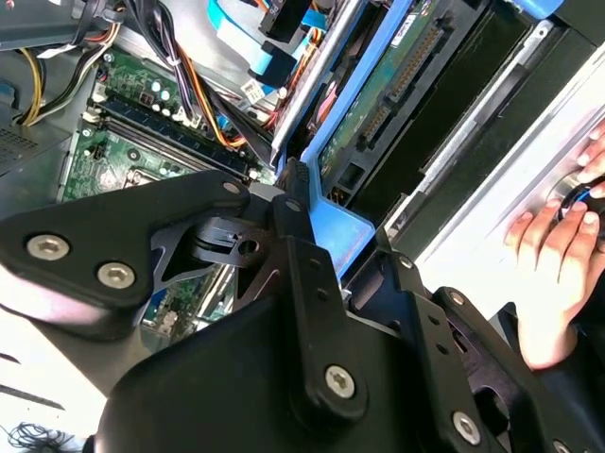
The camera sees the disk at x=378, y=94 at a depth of 13.0 centimeters.
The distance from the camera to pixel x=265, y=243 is 11.2 centimeters.
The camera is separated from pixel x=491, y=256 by 43.7 centimeters.
